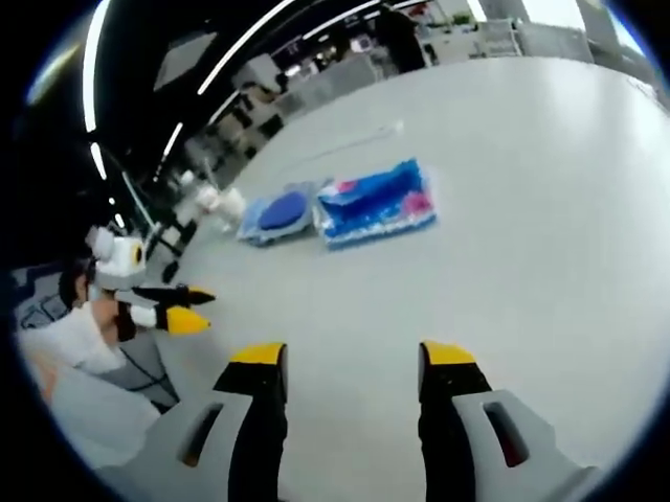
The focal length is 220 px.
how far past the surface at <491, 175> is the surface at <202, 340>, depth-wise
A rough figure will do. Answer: about 8 cm
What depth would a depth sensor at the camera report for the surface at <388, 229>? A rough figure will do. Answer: about 22 cm
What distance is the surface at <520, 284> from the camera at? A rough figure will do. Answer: about 13 cm
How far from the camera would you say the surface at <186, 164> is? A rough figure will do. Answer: about 339 cm
